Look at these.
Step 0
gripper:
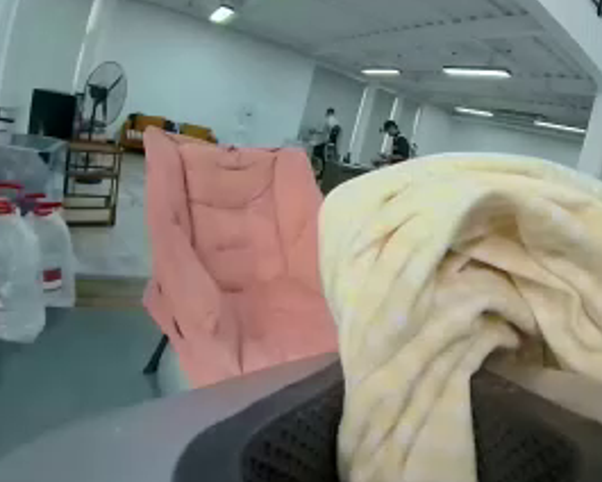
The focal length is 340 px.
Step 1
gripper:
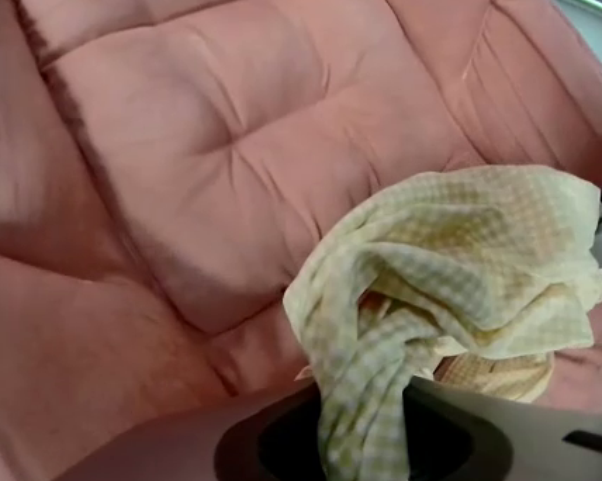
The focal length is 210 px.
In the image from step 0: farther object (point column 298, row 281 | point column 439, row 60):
Point column 439, row 60.
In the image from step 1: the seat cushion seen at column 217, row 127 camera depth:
0.17 metres.
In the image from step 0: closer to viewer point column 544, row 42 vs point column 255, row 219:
Point column 255, row 219.
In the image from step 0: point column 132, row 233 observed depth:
3.28 metres.
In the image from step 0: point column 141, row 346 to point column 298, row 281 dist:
0.93 metres.
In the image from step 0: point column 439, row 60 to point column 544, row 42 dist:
1.80 metres.
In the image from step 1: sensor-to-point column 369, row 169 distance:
0.22 metres.
